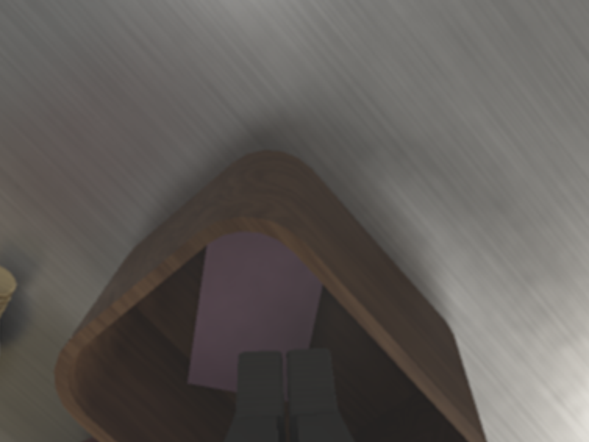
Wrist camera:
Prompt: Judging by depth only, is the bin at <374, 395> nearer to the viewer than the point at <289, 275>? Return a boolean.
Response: false

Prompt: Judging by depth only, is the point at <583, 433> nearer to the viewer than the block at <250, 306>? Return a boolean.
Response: false

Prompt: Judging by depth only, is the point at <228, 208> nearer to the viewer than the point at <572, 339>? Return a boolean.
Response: true

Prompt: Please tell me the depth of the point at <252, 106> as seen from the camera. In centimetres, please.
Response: From the lens, the point at <252, 106> is about 23.2 centimeters away.

